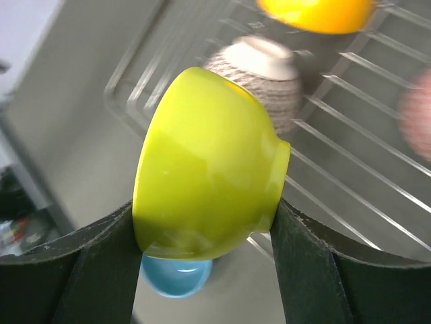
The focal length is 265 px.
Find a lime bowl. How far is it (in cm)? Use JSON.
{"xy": [204, 169], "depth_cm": 10.7}
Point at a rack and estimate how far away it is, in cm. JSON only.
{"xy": [350, 135], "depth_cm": 30.5}
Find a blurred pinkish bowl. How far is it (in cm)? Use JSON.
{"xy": [416, 112], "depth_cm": 23.9}
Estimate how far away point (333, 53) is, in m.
0.316
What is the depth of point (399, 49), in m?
0.286
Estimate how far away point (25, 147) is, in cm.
57.1
